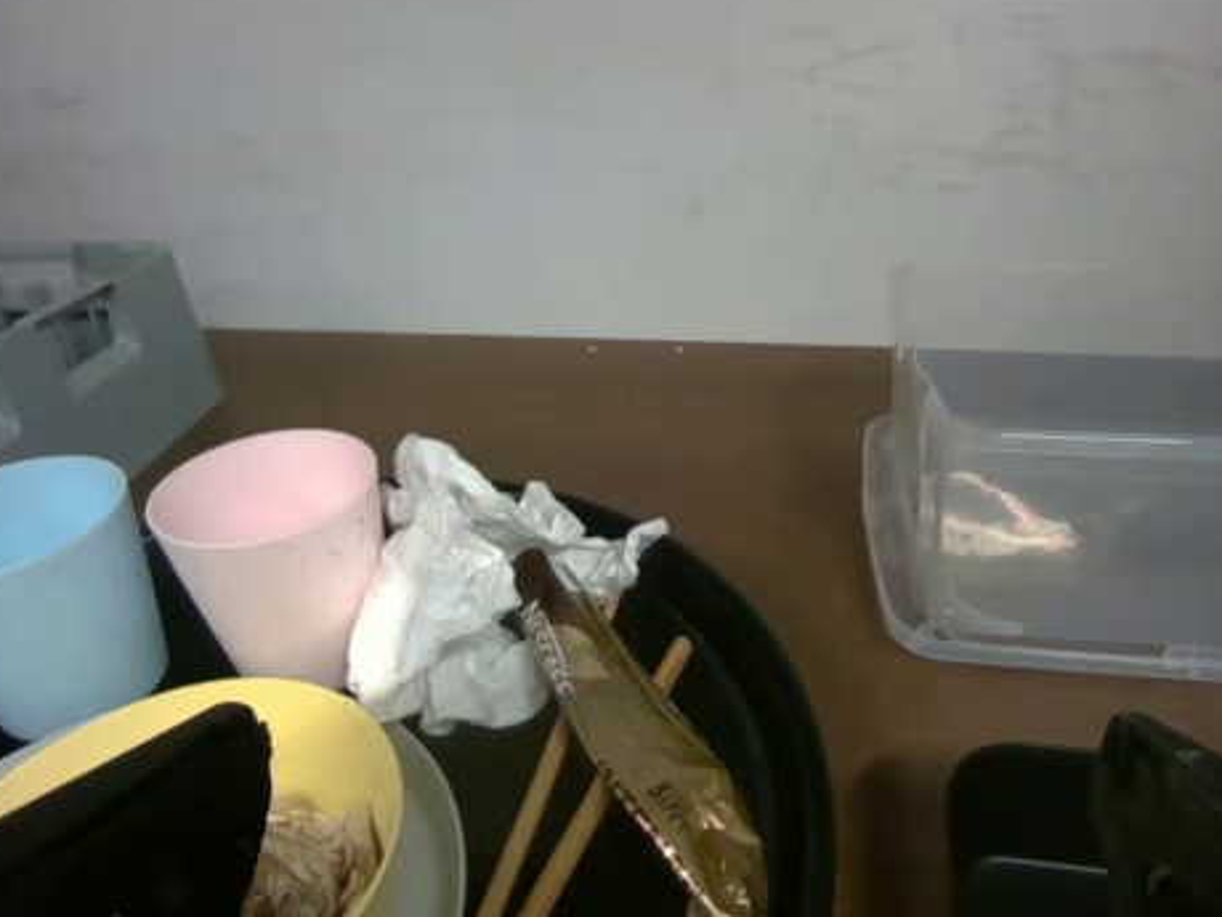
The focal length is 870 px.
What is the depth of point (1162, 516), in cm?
30.1
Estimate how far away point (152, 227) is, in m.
0.65
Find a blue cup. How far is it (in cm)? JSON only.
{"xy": [11, 633], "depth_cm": 27.6}
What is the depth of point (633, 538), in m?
0.35
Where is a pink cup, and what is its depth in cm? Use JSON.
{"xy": [266, 509], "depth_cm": 33.5}
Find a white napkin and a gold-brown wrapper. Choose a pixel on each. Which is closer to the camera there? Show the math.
White napkin: pixel (436, 663), depth ≈ 31.2 cm
Gold-brown wrapper: pixel (662, 769), depth ≈ 26.6 cm
Depths: 26.6 < 31.2
Closer: gold-brown wrapper
